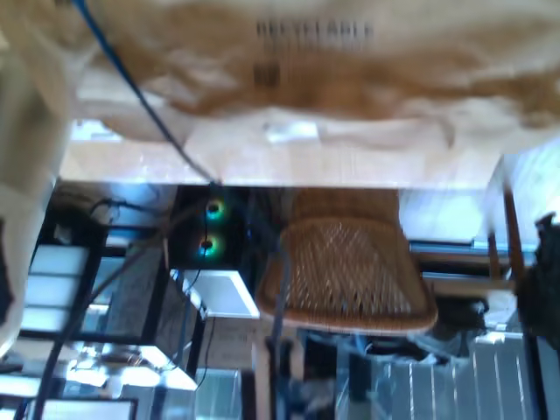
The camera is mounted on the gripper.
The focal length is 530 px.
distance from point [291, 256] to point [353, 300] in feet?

0.9 ft

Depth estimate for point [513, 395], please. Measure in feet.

9.9 ft

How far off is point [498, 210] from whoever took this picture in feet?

7.0 ft

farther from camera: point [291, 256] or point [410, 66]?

point [291, 256]

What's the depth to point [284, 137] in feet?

1.7 ft

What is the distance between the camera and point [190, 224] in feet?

5.9 ft

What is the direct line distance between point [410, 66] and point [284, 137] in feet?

0.5 ft

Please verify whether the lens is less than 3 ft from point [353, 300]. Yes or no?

no

